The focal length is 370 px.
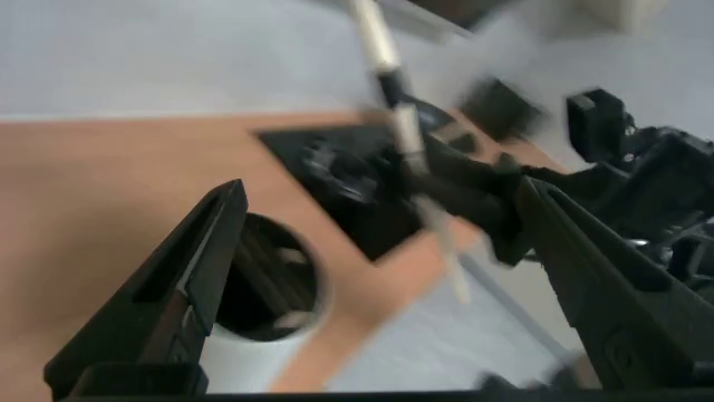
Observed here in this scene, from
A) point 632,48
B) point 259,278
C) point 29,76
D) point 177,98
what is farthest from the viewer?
point 632,48

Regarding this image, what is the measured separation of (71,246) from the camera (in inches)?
17.31

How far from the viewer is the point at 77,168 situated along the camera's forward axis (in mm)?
526

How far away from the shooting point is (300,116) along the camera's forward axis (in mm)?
946

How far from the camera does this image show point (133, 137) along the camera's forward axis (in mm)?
632

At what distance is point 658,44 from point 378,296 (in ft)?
4.514

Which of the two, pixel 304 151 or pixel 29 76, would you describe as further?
pixel 304 151

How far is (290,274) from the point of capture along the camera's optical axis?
32.9 cm

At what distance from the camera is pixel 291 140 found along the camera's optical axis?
0.891 meters

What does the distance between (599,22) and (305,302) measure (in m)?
1.580

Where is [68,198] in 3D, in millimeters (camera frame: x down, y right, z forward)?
(-9, -395, 485)

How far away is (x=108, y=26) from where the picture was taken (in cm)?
57.2

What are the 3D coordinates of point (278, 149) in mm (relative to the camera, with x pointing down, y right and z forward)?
(-132, -184, 849)

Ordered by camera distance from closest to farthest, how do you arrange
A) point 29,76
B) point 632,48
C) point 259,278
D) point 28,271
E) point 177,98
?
point 259,278 < point 28,271 < point 29,76 < point 177,98 < point 632,48

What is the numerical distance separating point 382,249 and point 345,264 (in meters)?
0.124

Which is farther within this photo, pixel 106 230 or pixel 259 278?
pixel 106 230

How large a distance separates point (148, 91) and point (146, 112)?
47 millimetres

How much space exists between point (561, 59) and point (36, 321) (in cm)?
168.5

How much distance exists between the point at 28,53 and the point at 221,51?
288mm

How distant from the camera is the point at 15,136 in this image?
51.2 centimetres

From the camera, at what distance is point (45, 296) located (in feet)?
1.270

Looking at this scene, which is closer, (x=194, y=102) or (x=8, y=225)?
(x=8, y=225)

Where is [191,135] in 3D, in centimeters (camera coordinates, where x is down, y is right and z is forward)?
(-14.1, -33.6, 72.8)
